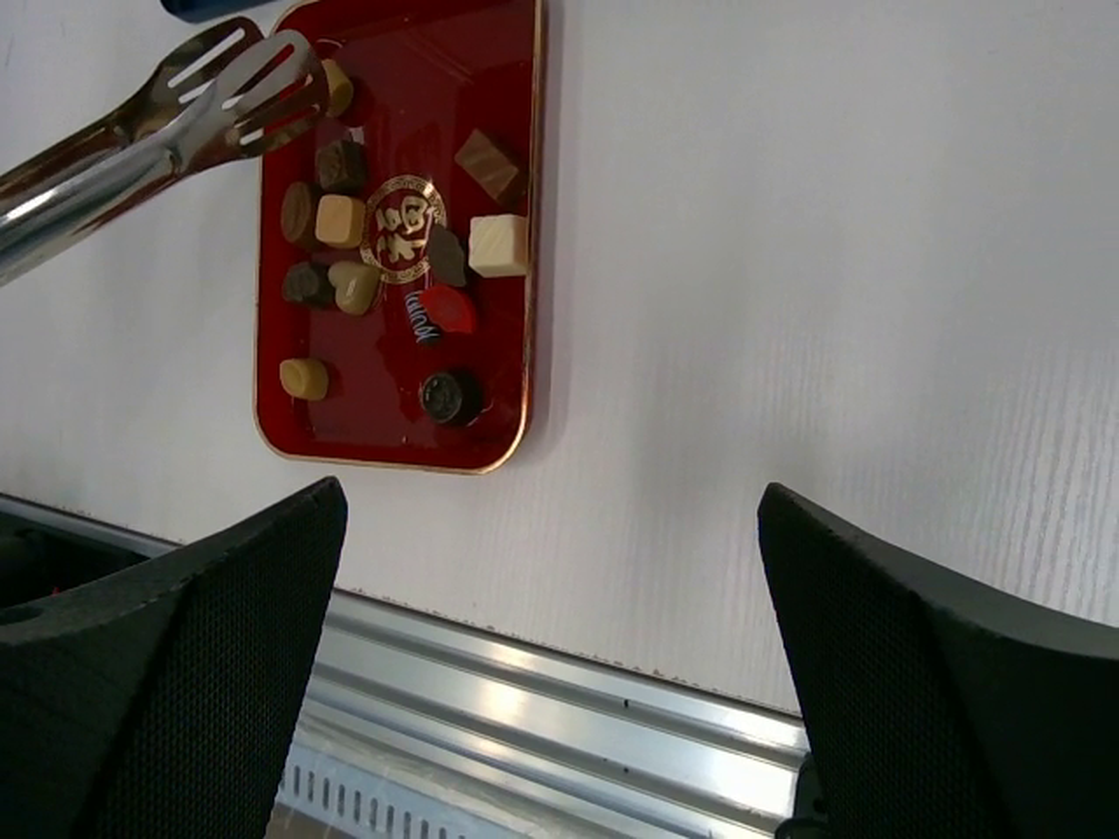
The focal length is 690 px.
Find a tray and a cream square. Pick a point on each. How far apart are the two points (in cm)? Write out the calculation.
Tray: pixel (437, 69), depth ≈ 34.1 cm
Cream square: pixel (499, 236), depth ≈ 30.9 cm
Difference across the image ≈ 9.9 cm
Depth difference = 34.1 - 30.9 = 3.2 cm
Total distance = sqrt(difference across the image^2 + depth difference^2) = sqrt(9.9^2 + 3.2^2) = 10.4 cm
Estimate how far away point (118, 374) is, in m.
0.450
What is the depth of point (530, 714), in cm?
32.2
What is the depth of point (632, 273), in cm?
30.1
